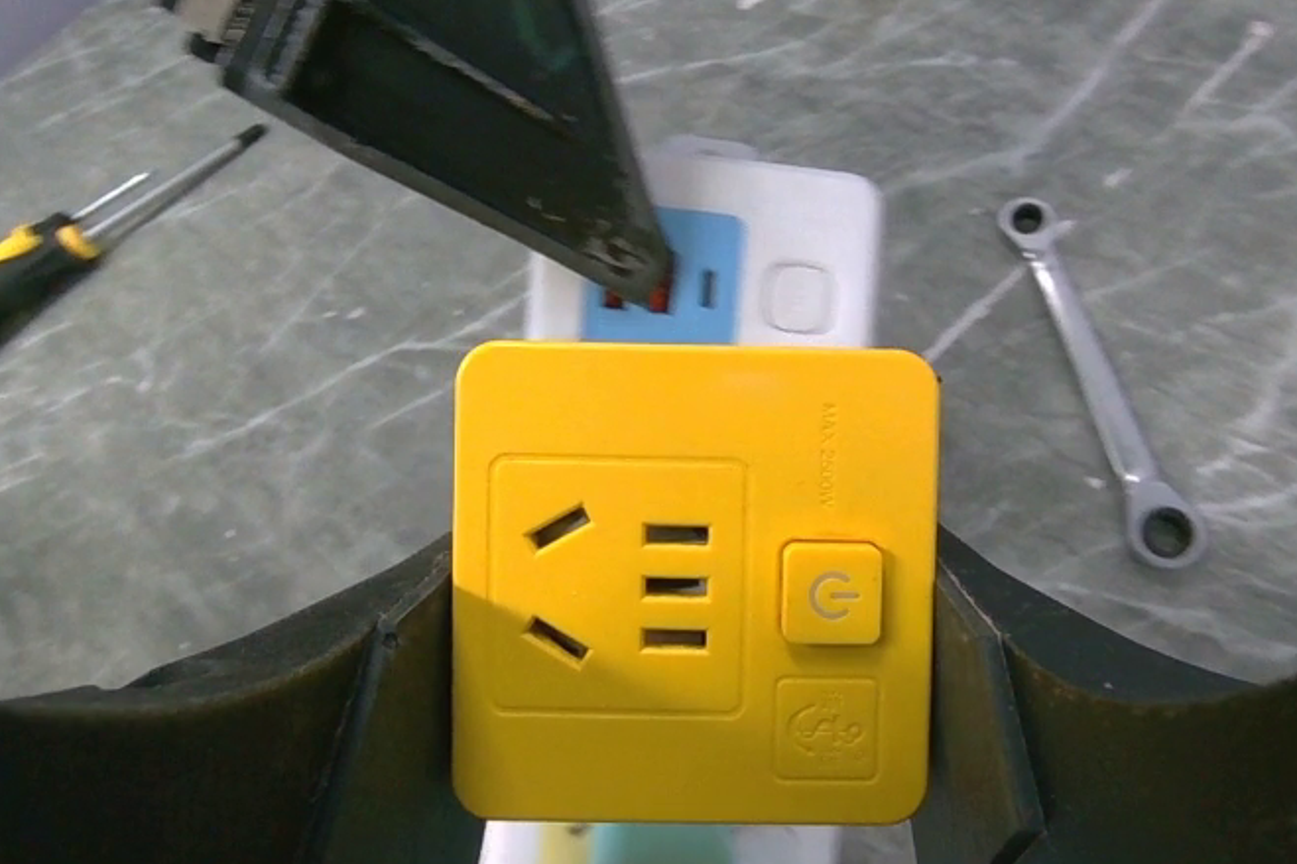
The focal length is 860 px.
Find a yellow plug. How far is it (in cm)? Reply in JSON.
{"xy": [695, 481], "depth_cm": 10.1}
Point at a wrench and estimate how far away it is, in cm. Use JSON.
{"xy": [1160, 516], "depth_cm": 26.3}
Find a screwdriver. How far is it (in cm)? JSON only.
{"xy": [0, 284], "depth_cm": 39.2}
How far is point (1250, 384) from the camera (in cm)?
27.6
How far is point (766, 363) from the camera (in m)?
0.102
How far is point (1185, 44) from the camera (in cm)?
32.6
